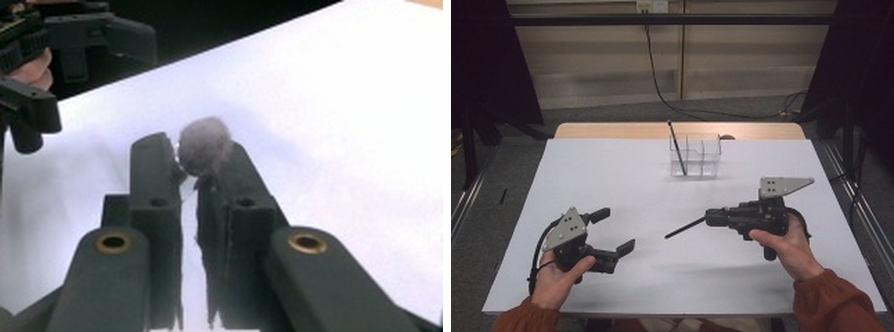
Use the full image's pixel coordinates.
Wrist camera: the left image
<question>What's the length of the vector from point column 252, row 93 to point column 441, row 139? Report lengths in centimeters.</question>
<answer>17.1cm.</answer>
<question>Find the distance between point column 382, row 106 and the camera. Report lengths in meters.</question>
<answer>0.397m.</answer>
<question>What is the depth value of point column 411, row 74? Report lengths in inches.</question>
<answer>16.9in.</answer>
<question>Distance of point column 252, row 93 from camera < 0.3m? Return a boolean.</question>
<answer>False</answer>
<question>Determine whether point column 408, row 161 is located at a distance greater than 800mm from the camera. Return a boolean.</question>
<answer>False</answer>
